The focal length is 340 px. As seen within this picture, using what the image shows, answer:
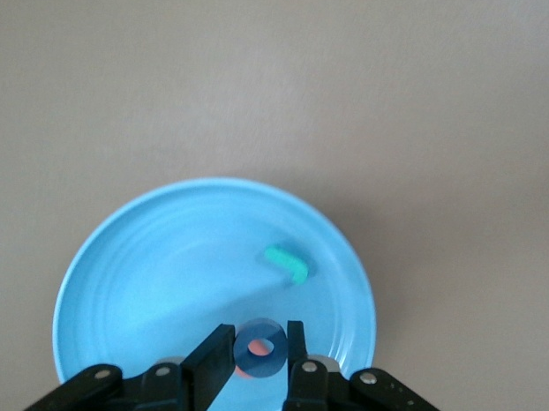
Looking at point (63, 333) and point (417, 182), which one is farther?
point (417, 182)

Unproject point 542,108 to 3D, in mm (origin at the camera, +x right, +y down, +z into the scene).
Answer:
(189, -69, 238)

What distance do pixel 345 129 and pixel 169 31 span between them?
0.130 m

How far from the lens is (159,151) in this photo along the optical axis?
0.225 metres

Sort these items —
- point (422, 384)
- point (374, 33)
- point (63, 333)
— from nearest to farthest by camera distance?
point (63, 333), point (374, 33), point (422, 384)

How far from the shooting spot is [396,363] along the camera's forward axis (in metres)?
0.247

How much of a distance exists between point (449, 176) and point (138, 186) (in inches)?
8.40

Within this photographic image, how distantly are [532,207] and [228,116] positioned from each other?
0.743 feet

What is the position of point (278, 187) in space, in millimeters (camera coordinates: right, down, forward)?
(3, -12, 232)

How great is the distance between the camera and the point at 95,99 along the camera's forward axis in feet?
0.721

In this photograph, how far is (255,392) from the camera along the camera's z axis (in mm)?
232

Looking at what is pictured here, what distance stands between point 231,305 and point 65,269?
0.371 feet

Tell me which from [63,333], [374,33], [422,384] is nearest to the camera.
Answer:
[63,333]

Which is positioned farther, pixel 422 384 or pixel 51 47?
pixel 422 384

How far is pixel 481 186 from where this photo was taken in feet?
0.788

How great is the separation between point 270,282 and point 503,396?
0.662 ft

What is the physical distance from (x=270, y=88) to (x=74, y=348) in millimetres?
206

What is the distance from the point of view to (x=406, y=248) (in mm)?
240

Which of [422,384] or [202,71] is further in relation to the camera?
[422,384]

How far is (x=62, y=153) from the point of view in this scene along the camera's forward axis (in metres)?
0.221

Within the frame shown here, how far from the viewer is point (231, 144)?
22.7 centimetres

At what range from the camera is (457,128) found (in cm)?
23.6

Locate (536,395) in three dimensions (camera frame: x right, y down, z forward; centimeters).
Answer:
(20.0, 14.6, 25.6)
